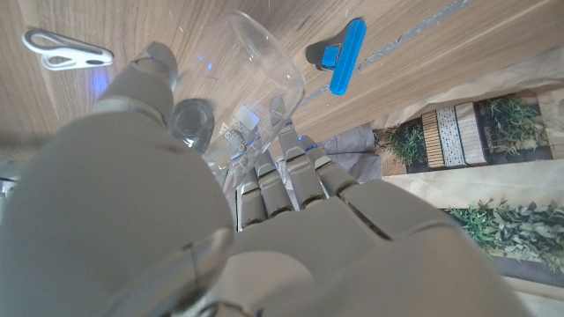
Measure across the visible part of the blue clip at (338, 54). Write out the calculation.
Physical size ~ 3.8 cm
Opposite edges: (325, 50), (356, 59)
Apparent size = sqrt((356 - 325)**2 + (59 - 50)**2) = 32 px
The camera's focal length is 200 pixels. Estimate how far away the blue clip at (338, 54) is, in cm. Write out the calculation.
Depth = focal length * physical size / apparent size = 200 * 3.8 / 32 = 23.8 cm
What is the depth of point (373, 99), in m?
0.427
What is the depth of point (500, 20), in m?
0.262
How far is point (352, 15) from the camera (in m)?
0.222
